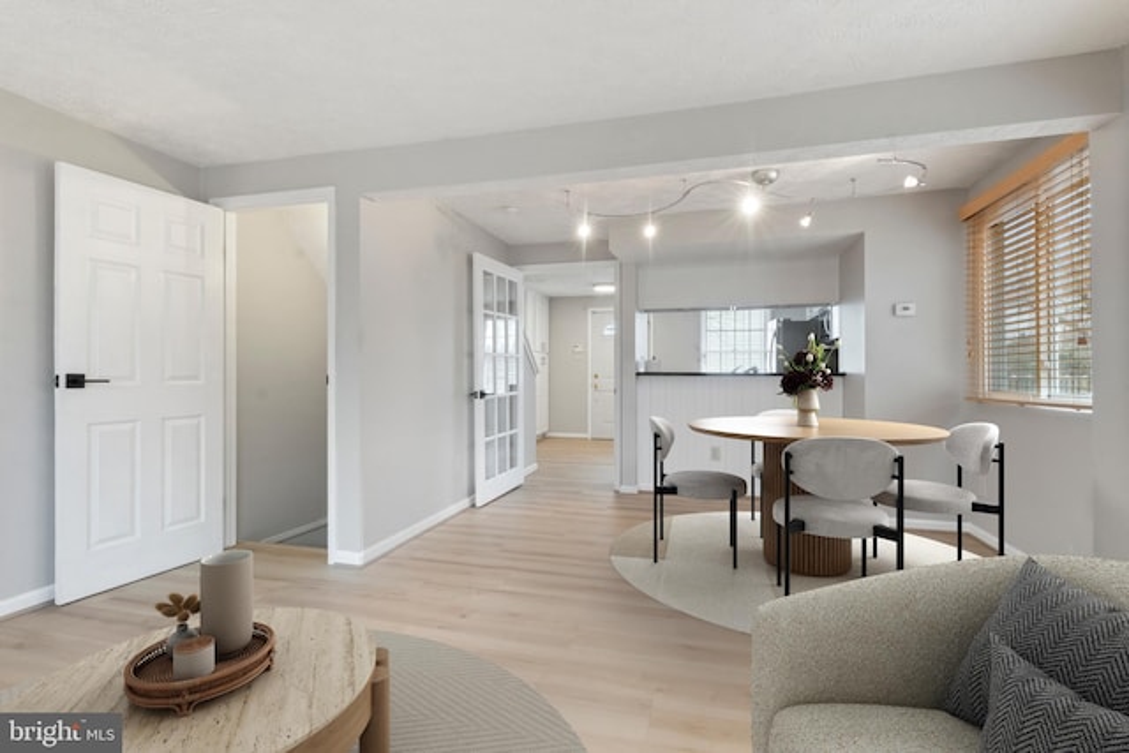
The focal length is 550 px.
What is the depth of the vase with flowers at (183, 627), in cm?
121.9
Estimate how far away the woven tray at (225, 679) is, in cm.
114.9
